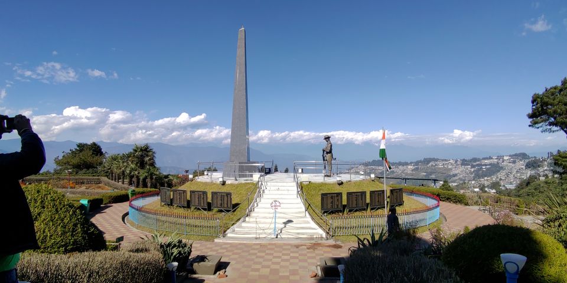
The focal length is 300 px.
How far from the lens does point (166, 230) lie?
51.3 ft

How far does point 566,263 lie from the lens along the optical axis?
5.48 m

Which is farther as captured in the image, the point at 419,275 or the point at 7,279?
the point at 419,275

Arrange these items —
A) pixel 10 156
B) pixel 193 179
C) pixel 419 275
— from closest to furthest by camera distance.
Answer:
pixel 10 156 → pixel 419 275 → pixel 193 179

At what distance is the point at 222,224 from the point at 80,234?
8.81m

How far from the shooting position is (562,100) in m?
27.5

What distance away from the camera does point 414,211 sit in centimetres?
1597

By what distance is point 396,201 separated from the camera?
18688 mm

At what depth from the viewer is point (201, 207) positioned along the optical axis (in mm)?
17734

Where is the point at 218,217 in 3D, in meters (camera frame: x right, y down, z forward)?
(-3.24, 3.83, 15.20)

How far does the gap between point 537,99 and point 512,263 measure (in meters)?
33.5

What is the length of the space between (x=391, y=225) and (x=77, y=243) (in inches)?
390

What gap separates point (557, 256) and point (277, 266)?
7.53m

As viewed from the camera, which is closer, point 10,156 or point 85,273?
point 10,156

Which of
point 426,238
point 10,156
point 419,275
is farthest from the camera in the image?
point 426,238

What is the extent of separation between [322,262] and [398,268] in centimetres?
522

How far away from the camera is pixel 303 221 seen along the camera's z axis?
51.7ft

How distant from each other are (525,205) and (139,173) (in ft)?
127

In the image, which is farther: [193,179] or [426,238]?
[193,179]

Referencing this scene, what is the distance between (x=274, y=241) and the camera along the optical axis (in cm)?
1354

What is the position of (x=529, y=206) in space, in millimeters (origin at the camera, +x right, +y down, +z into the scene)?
(17083, 4532, 21047)

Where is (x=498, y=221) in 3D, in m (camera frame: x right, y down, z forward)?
(9.95, 3.71, 14.05)

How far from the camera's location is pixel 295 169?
21109mm
